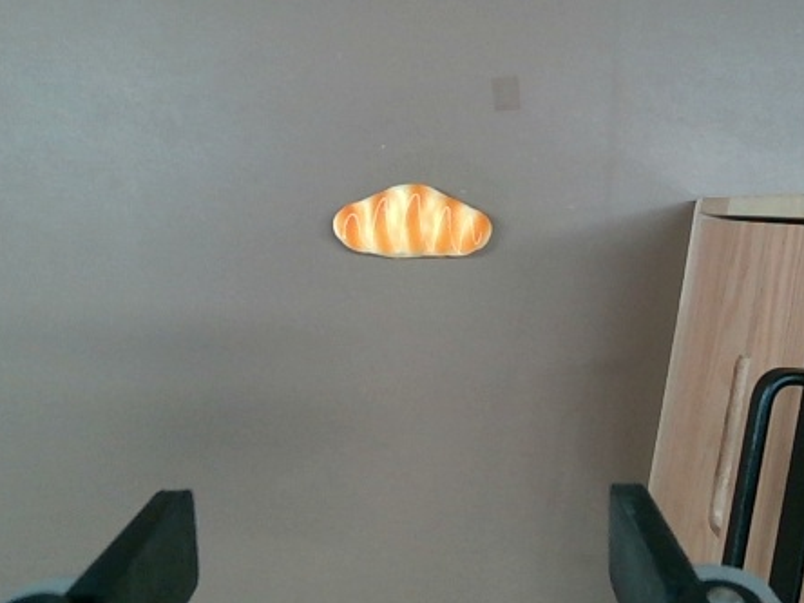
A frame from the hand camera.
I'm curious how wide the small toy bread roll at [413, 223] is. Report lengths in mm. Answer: about 63 millimetres
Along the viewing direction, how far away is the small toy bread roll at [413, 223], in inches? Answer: about 23.3 inches
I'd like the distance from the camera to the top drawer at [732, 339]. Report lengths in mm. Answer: about 495 millimetres
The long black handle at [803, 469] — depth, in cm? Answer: about 36.7 centimetres
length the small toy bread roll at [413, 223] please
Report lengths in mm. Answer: about 133 millimetres
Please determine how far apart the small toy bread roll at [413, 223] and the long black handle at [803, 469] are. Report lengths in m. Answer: about 0.340 metres
